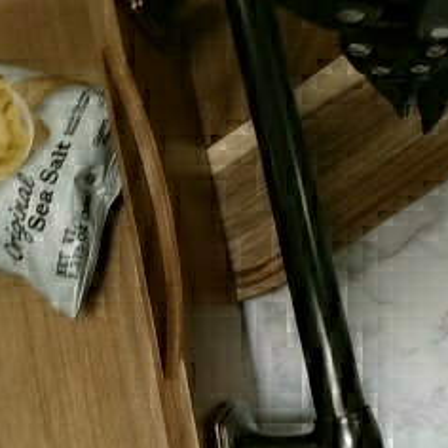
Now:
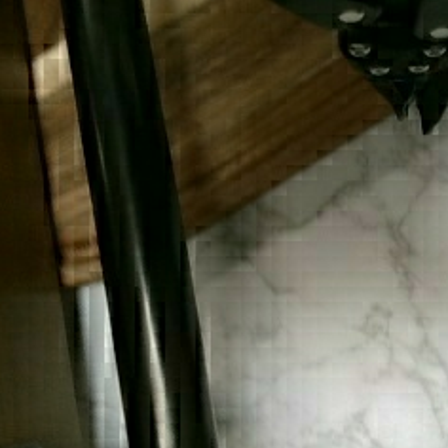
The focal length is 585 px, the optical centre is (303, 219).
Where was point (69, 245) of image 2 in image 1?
[238, 273]
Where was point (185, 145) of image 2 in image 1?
hidden
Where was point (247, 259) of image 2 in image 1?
[356, 280]
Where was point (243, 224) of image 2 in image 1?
[352, 255]
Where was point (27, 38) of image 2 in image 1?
[203, 133]
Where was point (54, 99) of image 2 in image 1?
[223, 175]
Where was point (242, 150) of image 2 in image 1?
[352, 205]
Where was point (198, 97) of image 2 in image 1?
[320, 170]
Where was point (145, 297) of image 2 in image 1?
[316, 303]
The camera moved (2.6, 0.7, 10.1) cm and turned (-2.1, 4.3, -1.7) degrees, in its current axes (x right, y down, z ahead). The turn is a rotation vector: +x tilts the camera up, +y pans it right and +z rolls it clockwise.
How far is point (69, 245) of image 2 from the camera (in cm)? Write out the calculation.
In image 1: (238, 273)
Lens distortion: small
With the camera's turn undone = (238, 273) rotated by (2.1, -4.3, 1.7) degrees = (192, 249)
Parallax in x = 192 - 69 = 123 px
Pixels from centre = 192 - 303 = -111 px
Depth = (focal length × move right - pixels from centre × move ahead) / parallax = (585 × 2.6 - (-111) × 10.1) / 123 = (1521 - (-1121.1)) / 123 = 2642.1 / 123 = 21.5 cm
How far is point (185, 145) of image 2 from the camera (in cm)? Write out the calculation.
In image 1: hidden, so can't triangulate
Depth by eye ≈ 22.0 cm
